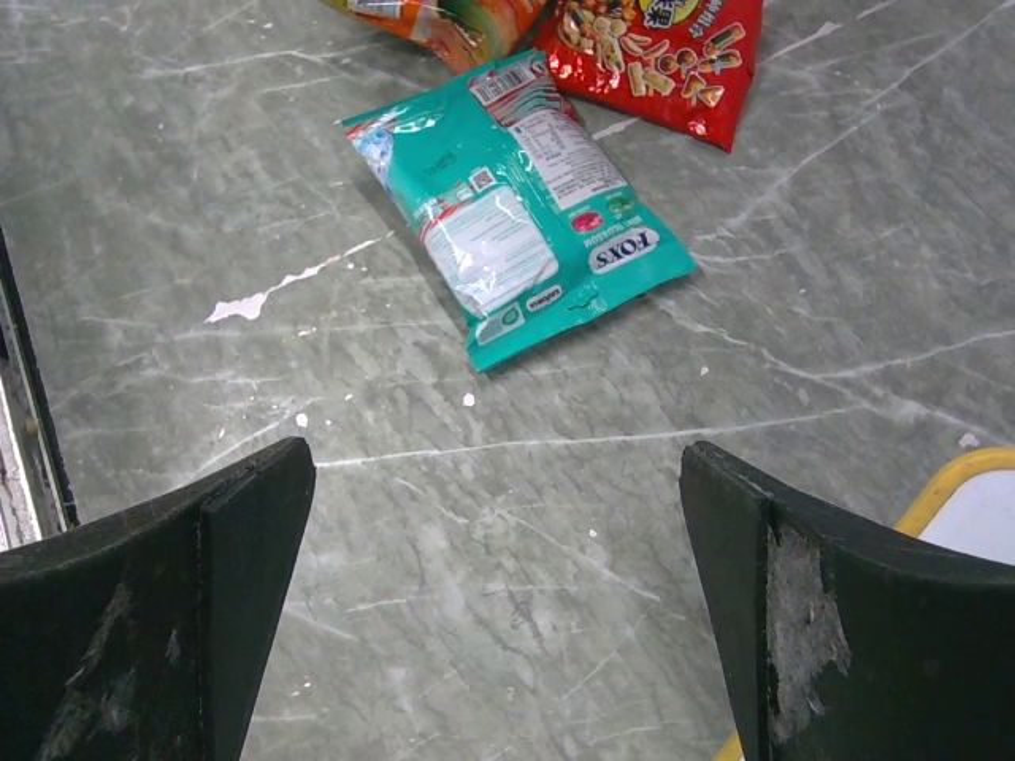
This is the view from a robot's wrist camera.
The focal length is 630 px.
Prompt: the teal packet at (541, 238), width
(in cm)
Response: 11.7 cm

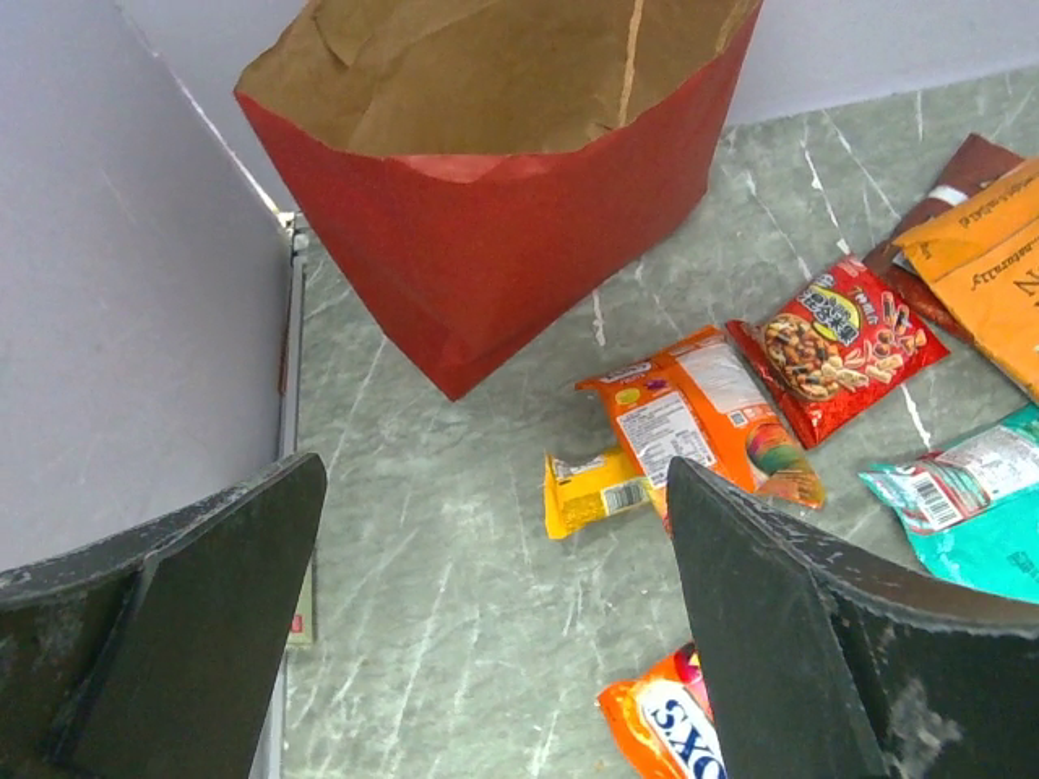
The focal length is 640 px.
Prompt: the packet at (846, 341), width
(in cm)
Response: 12.6 cm

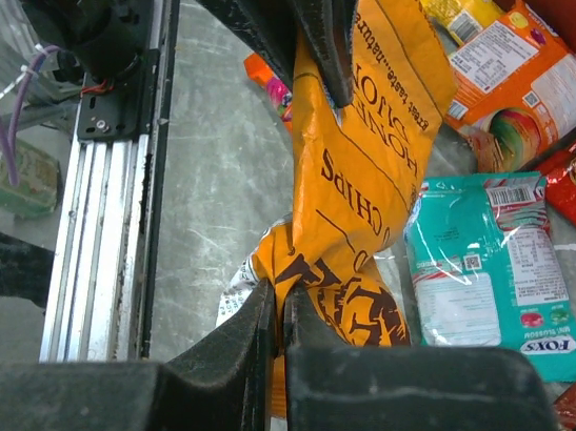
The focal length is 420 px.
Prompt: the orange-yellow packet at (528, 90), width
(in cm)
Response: 12.0 cm

